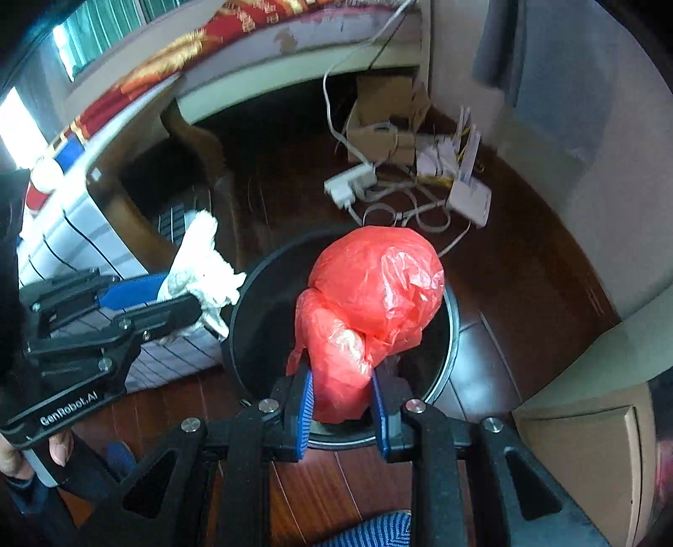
| the red plastic bag at [370, 302] depth (centimetres) | 9.7 |
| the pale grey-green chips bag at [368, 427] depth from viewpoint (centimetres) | Pale grey-green chips bag not visible |
| depth to pixel [312, 147] (centimetres) | 80.1 |
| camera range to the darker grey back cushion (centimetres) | Not in view |
